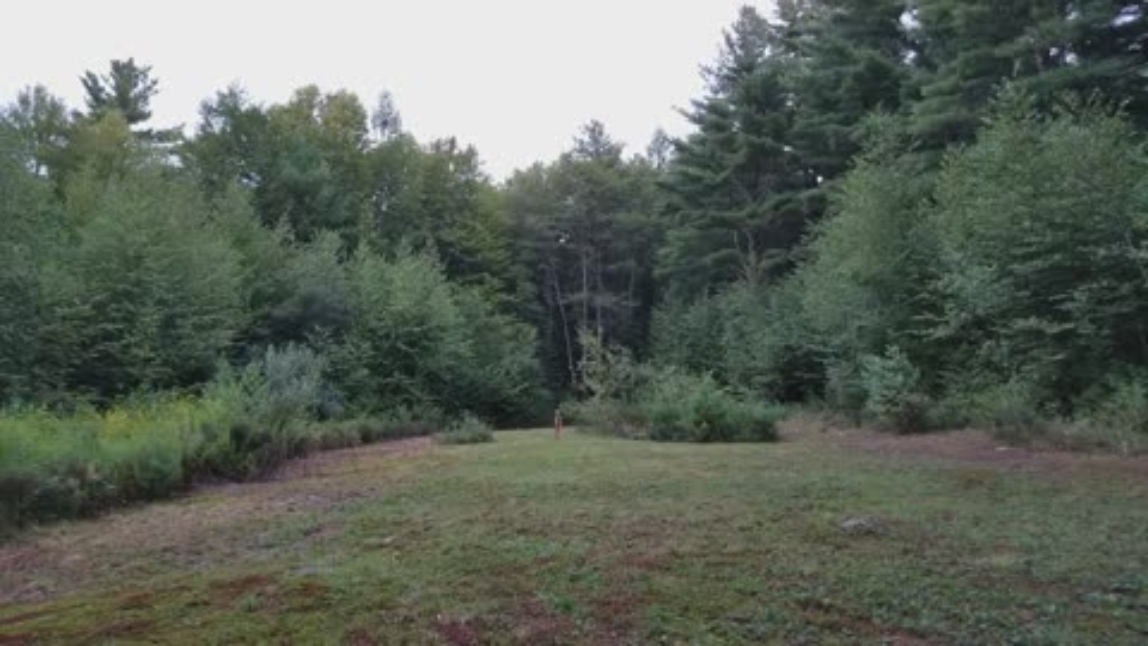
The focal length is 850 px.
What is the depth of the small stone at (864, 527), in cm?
582.4
